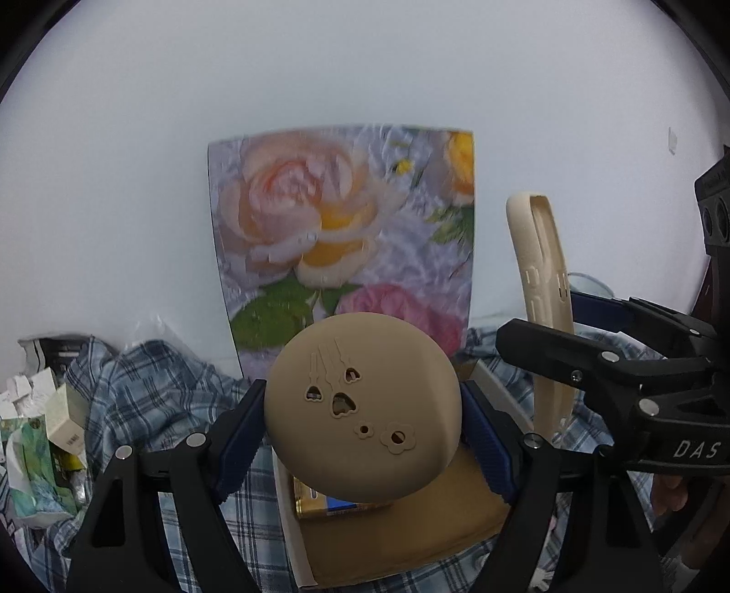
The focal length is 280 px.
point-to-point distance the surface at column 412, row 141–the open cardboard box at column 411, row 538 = 384 mm
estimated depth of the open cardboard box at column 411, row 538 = 176 mm
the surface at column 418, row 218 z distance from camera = 291 mm
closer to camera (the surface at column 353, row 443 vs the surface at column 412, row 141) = the surface at column 353, row 443
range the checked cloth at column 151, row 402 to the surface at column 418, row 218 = 369 mm
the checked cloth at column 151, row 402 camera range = 238 mm
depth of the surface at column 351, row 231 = 286 mm
